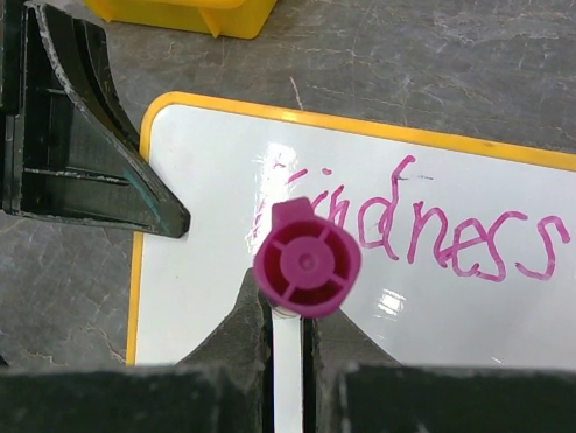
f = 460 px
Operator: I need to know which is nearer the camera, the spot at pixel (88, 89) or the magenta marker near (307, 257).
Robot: magenta marker near (307, 257)
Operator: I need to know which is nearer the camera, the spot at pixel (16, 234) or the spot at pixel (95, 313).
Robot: spot at pixel (95, 313)
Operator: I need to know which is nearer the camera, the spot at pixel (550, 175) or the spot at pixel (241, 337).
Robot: spot at pixel (241, 337)
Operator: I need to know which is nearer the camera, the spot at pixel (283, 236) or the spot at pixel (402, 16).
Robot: spot at pixel (283, 236)
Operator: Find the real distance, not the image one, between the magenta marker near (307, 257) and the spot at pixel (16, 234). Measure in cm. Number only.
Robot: 42.4
